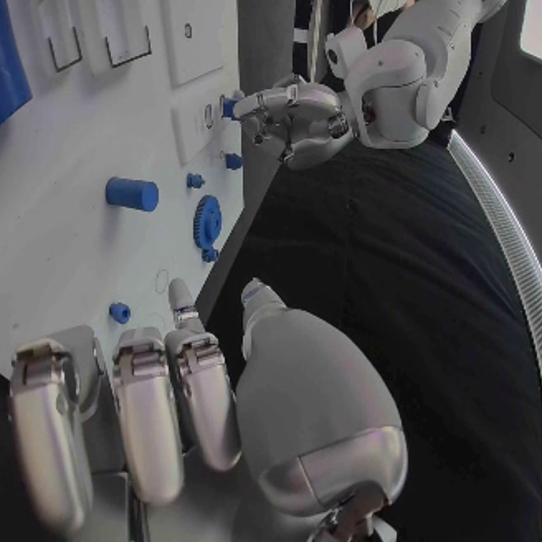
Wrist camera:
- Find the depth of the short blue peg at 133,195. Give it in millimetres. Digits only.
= 122
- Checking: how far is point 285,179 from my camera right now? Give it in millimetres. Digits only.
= 1224
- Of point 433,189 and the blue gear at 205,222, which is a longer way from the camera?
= point 433,189
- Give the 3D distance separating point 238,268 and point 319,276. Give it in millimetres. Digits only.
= 313
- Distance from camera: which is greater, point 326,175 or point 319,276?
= point 326,175
